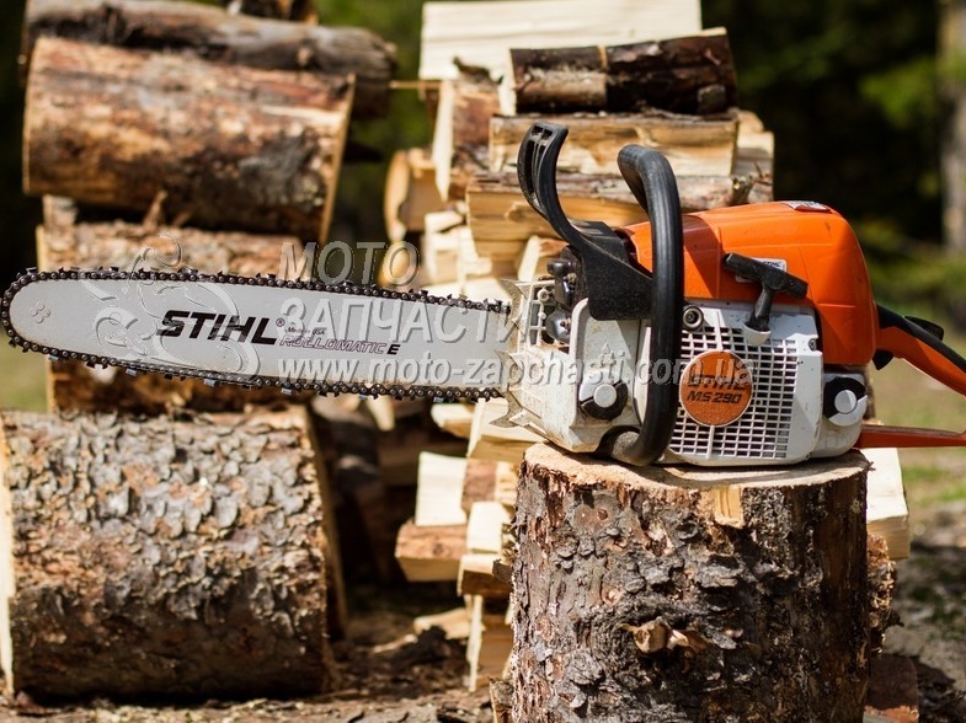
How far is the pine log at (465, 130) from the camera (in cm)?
331.1
